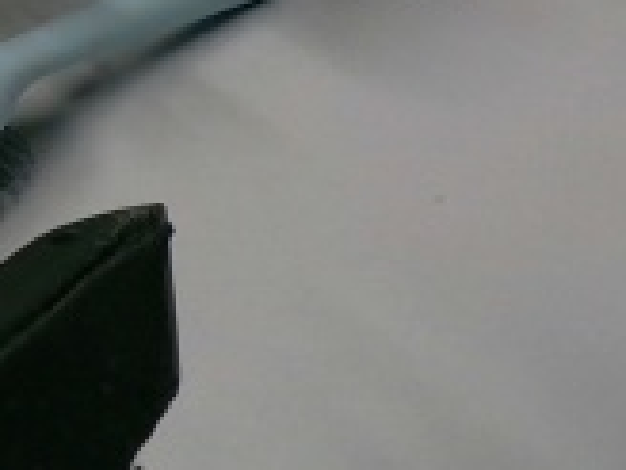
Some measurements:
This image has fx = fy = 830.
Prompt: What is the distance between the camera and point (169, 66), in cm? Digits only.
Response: 32.4

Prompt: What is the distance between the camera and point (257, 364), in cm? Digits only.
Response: 21.6

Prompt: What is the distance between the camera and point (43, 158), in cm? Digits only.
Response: 30.2

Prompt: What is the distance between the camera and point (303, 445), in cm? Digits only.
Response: 19.6

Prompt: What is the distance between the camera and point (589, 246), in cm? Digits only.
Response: 21.1

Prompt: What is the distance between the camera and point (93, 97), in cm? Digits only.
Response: 32.2

